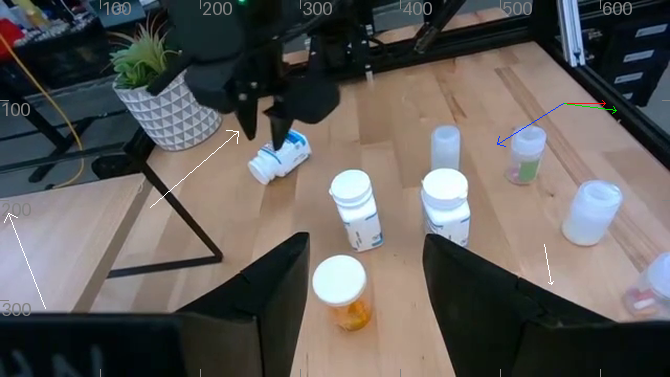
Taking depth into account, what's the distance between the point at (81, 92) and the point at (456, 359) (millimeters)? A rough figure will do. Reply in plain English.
It's about 3929 millimeters.
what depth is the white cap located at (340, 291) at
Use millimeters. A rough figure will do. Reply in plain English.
The depth is 278 millimeters.
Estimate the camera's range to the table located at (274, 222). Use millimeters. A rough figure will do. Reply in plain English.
Maybe 439 millimeters.
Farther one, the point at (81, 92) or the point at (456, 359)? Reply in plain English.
The more distant is the point at (81, 92).
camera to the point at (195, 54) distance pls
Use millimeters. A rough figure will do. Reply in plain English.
Approximately 291 millimeters.
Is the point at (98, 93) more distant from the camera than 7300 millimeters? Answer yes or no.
no
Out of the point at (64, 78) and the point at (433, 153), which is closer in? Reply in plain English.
the point at (433, 153)
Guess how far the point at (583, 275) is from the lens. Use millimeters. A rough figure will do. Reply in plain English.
307 millimeters from the camera.
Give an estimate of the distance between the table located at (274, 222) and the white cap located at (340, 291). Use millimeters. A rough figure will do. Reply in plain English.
About 186 millimeters, straight-line.
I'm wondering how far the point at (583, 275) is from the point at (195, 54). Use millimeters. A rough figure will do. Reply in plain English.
About 399 millimeters, straight-line.
